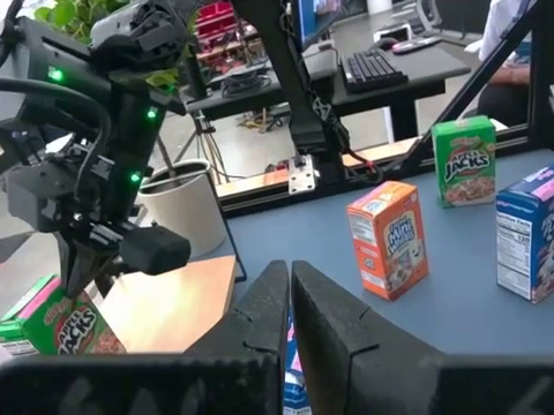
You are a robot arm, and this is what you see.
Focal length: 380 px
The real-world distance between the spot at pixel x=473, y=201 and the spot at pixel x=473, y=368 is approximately 59.5 cm.
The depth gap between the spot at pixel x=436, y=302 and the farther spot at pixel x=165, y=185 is 19.3 cm.
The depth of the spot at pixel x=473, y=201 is 56.6 cm.
